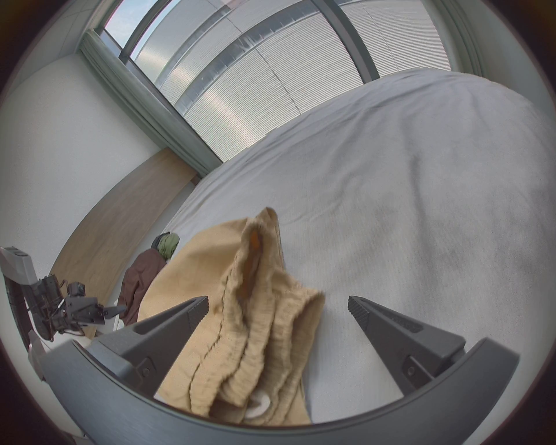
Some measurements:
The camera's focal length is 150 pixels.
- How far away does point (333,317) sit from the point where this was shot (inches)? Leave out the unit.
= 3.8
- Which one is closer to the lens, point (392,125) or point (334,251), in this image?
= point (334,251)
- What's the z-distance of point (176,231) from the camera (inches)? Leave out the unit.
= 23.6
- which one is more distant point (165,213) or point (372,326)
= point (165,213)
- Straight-line distance, point (392,125) to point (176,231) (inches)? Leave out the unit.
= 31.7
- Say the depth of point (180,273). I need it in inches. Leave out the unit.
= 6.6
